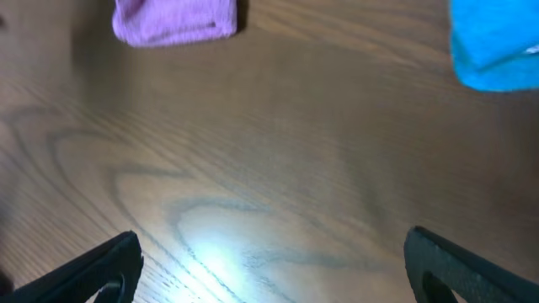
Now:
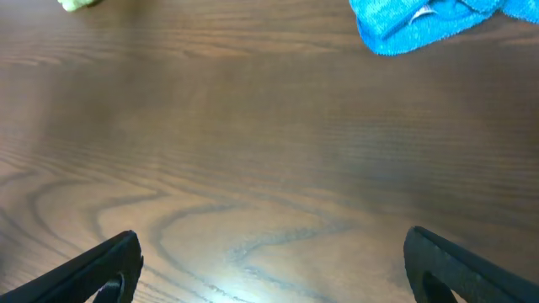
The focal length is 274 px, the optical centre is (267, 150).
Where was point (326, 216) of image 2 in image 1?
[357, 250]
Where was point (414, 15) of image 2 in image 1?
[525, 51]
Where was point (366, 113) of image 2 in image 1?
[430, 150]
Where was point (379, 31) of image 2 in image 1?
[477, 58]
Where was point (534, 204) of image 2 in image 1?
out of view
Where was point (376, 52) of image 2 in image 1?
[463, 82]
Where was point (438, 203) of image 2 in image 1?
hidden
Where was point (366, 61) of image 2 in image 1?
[446, 88]
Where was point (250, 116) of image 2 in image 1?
[298, 115]
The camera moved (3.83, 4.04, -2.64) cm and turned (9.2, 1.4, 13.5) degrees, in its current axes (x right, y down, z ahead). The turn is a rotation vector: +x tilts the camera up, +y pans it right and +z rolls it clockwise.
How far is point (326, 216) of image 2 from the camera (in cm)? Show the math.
Match in image 1: (357, 250)
Lens distortion: small
Corrected for the turn = (357, 250) rotated by (-9.2, -1.4, -13.5) degrees = (383, 276)
Disparity in y = 276 - 216 = 60 px
Pixels from centre = 276 - 150 = 126 px
Depth = (focal length × move down - pixels from centre × move ahead) / disparity = (274 × 4.04 - 126 × (-2.64)) / 60 = (1106.96 - (-332.64)) / 60 = 1439.6 / 60 = 24.0 cm
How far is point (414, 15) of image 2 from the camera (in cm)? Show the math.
Match in image 1: (525, 51)
Lens distortion: small
Corrected for the turn = (525, 51) rotated by (-9.2, -1.4, -13.5) degrees = (476, 48)
Disparity in x = 476 - 414 = 62 px
Pixels from centre = 476 - 267 = 209 px
Depth = (focal length × move right - pixels from centre × move ahead) / disparity = (274 × 3.83 - 209 × (-2.64)) / 62 = (1049.42 - (-551.76)) / 62 = 1601.18 / 62 = 25.8 cm
